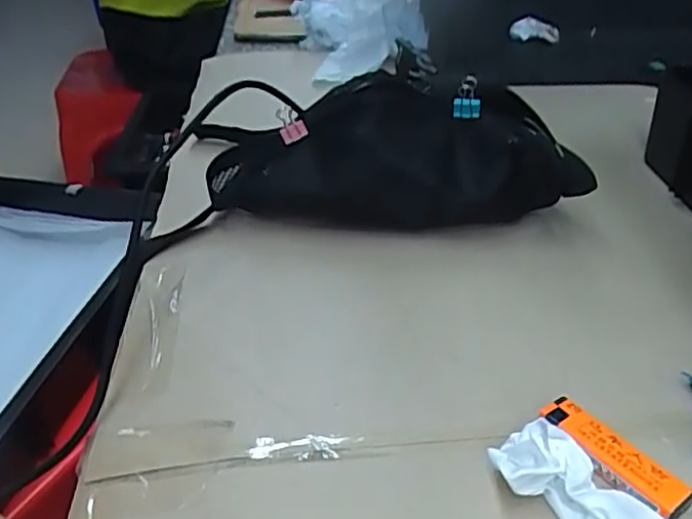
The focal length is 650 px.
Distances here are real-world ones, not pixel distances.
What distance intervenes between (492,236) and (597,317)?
12.1cm

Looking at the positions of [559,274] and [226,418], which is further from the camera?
[559,274]

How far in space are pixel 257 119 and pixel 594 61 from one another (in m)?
0.582

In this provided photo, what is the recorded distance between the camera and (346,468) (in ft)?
1.113

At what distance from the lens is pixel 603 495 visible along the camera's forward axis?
0.971 ft

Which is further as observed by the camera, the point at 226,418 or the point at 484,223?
the point at 484,223

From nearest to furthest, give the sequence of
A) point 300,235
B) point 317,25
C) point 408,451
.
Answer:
point 408,451 < point 300,235 < point 317,25

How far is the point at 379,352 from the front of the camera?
0.397m

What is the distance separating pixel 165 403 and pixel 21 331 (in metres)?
0.622

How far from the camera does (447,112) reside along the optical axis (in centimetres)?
49.2

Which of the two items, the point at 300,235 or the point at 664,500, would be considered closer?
the point at 664,500

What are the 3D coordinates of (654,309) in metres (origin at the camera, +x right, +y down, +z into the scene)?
(0.210, 0.034, 0.433)

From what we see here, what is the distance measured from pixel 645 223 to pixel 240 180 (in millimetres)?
328

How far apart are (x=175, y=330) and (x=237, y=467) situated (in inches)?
4.70

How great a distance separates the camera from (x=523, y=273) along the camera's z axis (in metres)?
0.475

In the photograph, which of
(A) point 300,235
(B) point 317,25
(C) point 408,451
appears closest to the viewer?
(C) point 408,451

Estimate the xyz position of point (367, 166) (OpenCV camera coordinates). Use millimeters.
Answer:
(16, -69, 486)

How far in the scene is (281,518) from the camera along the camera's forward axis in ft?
1.035

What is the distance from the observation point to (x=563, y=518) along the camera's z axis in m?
0.305

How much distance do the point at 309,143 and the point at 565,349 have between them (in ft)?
0.799

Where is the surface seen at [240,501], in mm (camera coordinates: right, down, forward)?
(-52, 120, 327)

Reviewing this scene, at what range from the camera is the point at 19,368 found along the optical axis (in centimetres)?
89.4

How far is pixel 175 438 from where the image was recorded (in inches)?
14.10
